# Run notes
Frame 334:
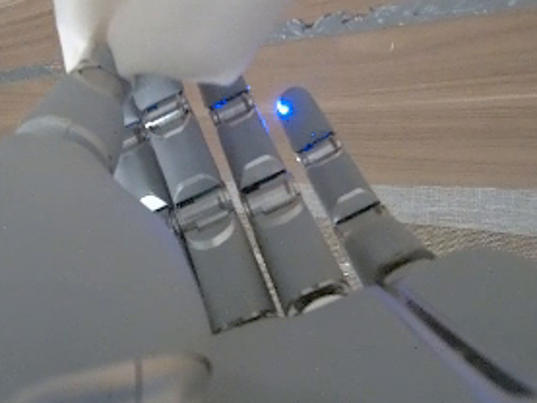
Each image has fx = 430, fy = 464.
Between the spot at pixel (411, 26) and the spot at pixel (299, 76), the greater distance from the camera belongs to the spot at pixel (299, 76).
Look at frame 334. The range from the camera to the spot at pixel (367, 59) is 12.5 in.
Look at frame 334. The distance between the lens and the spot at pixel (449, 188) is 20.2 in.
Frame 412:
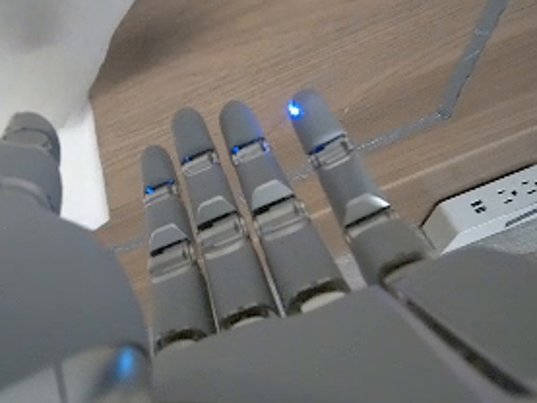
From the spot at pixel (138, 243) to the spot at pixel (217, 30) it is 8.7 in.
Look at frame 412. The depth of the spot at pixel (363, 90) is 13.9 in.
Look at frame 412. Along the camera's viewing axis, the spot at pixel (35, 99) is 8.3 in out.
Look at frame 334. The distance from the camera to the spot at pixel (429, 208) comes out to 20.2 in.
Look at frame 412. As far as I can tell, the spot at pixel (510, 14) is 14.0 in from the camera.
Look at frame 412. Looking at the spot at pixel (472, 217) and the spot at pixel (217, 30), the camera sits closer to the spot at pixel (217, 30).
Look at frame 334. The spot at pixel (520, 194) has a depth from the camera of 19.6 in.
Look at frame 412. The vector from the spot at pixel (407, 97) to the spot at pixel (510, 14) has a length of 3.1 in.
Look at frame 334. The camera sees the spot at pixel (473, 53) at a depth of 12.0 in.
